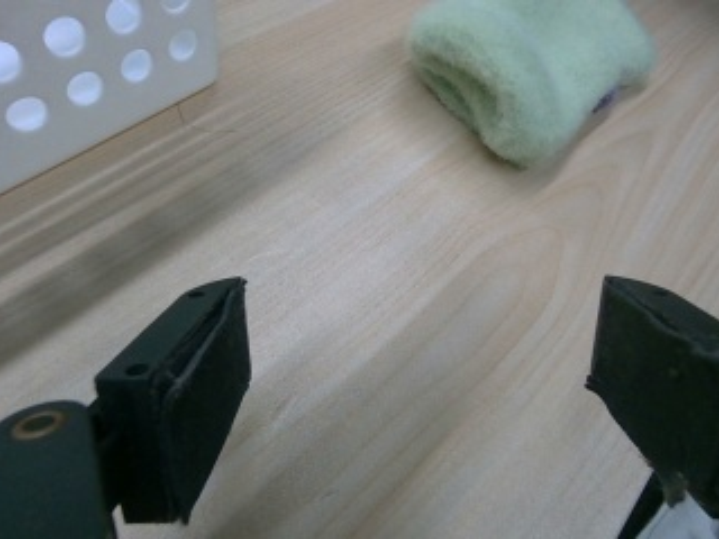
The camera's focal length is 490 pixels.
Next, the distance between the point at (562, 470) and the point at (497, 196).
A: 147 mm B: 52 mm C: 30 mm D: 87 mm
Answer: D
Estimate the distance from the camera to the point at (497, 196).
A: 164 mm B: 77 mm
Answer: A
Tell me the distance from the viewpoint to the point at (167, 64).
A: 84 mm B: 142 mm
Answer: B
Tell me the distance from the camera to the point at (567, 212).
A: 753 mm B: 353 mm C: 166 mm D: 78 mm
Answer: C
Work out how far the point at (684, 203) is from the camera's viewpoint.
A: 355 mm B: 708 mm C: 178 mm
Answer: C
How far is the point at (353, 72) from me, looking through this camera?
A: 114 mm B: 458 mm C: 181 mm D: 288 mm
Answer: C
